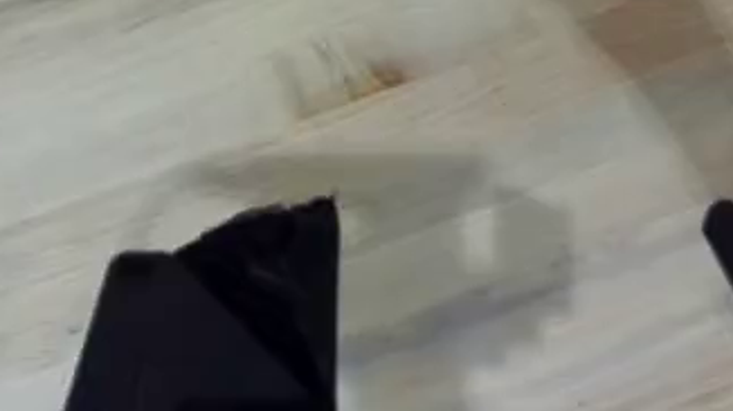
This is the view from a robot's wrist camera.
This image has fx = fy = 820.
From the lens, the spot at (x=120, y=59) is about 50.9 cm away.
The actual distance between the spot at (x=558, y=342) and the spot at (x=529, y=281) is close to 4.2 cm.
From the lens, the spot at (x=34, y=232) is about 50.5 cm away.
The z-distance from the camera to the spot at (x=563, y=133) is 52.5 cm.
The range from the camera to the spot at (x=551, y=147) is 52.5 cm.
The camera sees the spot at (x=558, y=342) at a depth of 52.3 cm.
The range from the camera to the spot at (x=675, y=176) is 52.9 cm.
